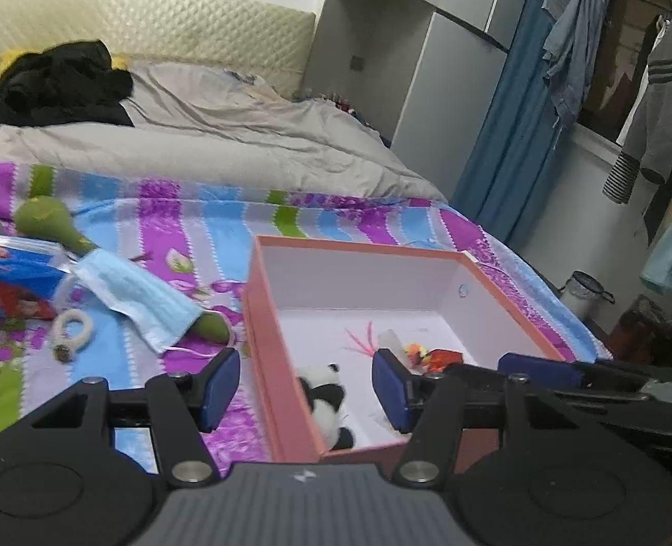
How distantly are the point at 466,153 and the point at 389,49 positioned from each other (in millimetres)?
890

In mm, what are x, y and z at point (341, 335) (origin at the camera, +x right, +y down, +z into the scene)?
(8, 88, 544)

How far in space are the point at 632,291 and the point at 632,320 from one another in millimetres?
598

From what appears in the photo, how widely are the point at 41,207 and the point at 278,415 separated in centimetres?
52.2

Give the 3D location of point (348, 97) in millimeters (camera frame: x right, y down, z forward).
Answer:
(93, -1099, 2258)

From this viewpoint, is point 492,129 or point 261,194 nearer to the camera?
point 261,194

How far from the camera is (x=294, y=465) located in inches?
2.45

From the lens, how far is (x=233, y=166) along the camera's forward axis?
75.0 centimetres

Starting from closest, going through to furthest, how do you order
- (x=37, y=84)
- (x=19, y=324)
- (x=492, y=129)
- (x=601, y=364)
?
1. (x=601, y=364)
2. (x=19, y=324)
3. (x=37, y=84)
4. (x=492, y=129)

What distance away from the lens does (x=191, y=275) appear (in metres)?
0.56

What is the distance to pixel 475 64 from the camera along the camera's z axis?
2.01 meters

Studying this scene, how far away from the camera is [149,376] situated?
1.275ft

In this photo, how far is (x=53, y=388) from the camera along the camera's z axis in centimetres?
32.1

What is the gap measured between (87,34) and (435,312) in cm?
189.0

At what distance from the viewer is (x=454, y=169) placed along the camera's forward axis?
2.50m

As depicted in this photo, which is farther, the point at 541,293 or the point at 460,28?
the point at 460,28

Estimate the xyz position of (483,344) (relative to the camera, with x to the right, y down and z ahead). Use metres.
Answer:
(0.225, 0.109, 0.551)

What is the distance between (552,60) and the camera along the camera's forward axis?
1199 millimetres

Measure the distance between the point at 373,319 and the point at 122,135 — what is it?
638mm

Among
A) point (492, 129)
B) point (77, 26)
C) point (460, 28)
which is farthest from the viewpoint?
point (492, 129)

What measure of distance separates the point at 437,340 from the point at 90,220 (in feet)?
2.01

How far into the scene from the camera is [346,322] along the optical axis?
0.57m

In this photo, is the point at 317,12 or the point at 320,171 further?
the point at 317,12
